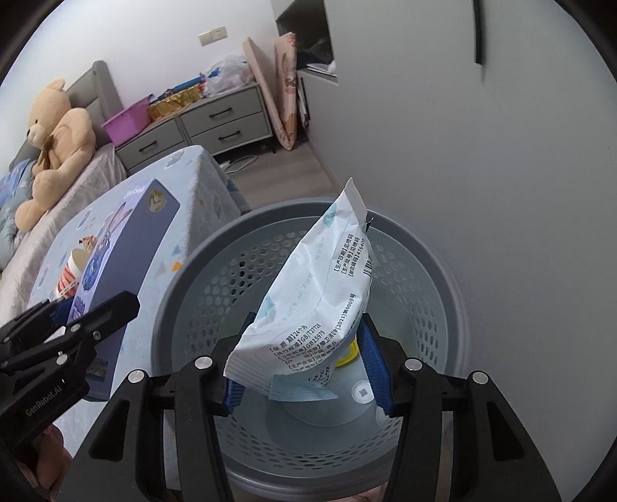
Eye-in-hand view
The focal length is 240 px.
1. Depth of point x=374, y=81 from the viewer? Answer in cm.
Around 36.1 centimeters.
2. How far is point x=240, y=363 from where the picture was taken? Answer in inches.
The camera is 3.1 inches from point x=240, y=363.
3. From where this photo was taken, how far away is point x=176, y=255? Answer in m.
Looks like 0.266 meters.
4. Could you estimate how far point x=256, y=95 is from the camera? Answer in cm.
Close to 101.6 centimeters.
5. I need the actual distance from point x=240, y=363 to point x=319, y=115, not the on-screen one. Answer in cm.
It comes to 101.7 centimeters.
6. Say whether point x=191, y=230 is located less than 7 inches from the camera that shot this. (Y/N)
N
